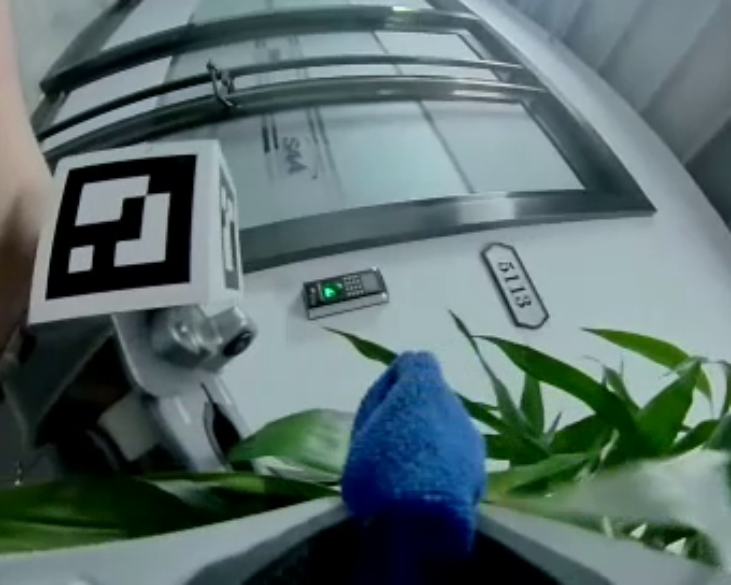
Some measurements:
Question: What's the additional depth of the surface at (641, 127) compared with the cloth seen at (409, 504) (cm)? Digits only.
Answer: 138.3

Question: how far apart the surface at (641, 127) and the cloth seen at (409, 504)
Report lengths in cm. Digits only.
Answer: 235.1

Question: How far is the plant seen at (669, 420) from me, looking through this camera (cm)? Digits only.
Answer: 17.8

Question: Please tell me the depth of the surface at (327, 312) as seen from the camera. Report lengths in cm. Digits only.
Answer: 72.4

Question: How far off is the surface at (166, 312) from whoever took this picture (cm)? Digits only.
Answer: 10.9

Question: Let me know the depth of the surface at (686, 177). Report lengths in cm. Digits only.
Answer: 126.4

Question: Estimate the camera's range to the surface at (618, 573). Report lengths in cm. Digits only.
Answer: 3.9

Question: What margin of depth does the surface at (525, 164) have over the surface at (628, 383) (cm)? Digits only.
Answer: 49.4

